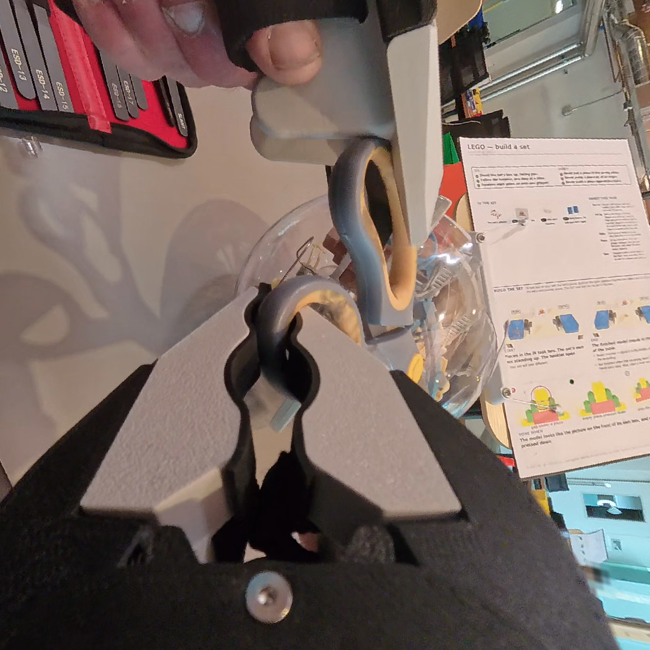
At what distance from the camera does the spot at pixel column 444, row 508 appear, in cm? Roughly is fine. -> 7 cm.
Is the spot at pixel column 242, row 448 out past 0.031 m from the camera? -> Yep.
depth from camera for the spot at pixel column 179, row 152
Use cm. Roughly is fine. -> 29 cm.
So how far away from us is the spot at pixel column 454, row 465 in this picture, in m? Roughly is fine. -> 0.08 m.
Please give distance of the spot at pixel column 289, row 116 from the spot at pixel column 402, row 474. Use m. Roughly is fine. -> 0.12 m.
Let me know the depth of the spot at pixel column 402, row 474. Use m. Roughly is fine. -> 0.07 m.
